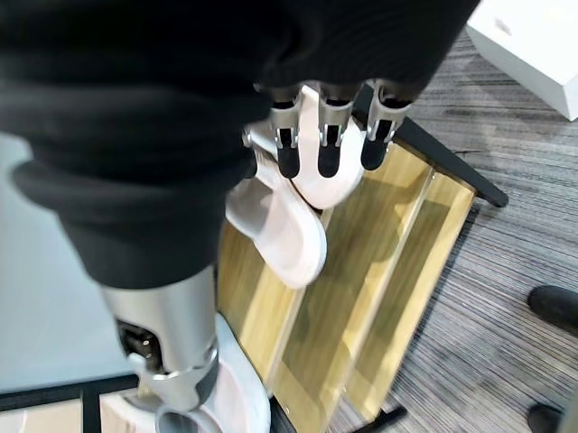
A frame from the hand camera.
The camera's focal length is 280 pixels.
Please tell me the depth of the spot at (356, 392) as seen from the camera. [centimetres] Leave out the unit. 63.2
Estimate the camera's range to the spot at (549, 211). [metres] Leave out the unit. 0.496
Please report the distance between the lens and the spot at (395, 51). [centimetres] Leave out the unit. 5.7
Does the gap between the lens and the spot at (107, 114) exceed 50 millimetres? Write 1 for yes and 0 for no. 0
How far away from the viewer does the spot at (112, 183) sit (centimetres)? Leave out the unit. 4.4
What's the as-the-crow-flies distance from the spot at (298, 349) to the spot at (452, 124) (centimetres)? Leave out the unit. 58.2
